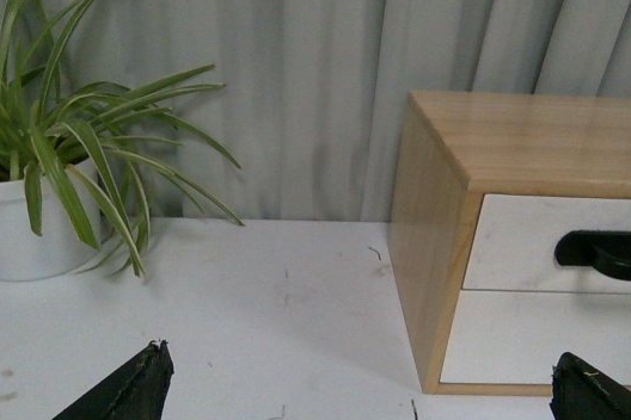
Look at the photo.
sideways move to the drawer near <515, 242> (cm; count right as positive) = 13.8
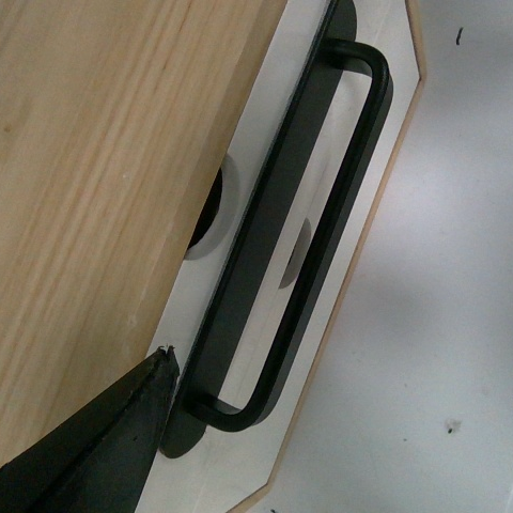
sideways move to the handle near <362, 138> (cm; count right as positive) = 1.7
